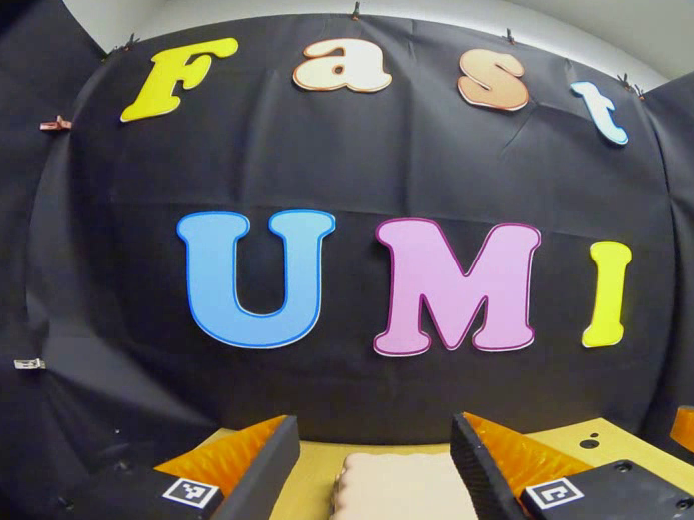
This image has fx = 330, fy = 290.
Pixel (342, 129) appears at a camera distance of 70.2cm.
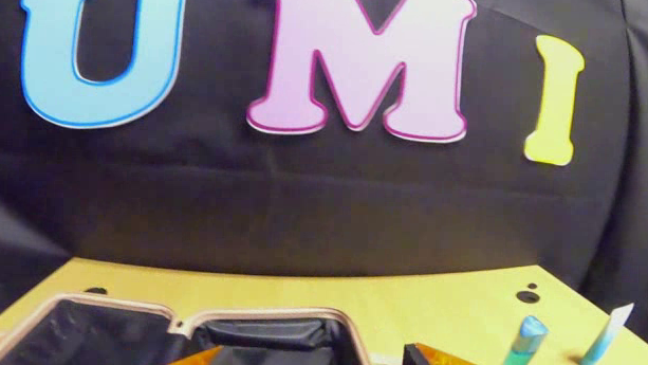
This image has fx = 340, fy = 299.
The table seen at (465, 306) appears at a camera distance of 57.3cm.
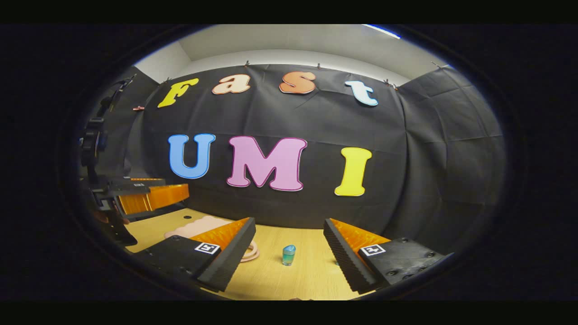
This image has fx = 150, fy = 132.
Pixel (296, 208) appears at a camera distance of 66.7cm.
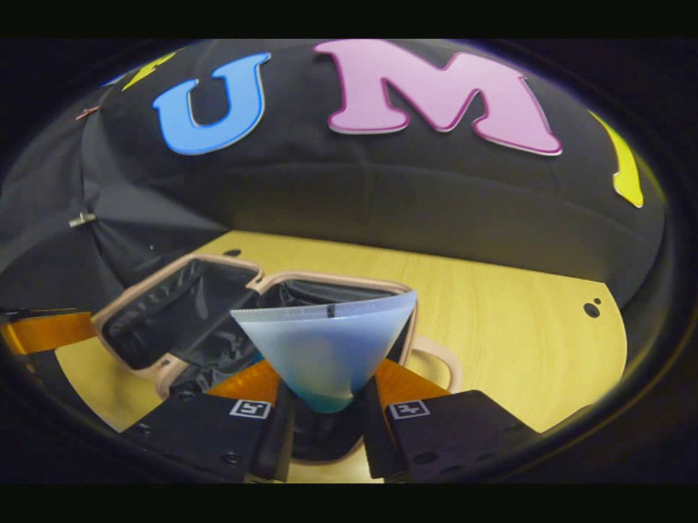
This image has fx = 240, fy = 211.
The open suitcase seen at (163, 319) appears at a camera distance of 24.2cm.
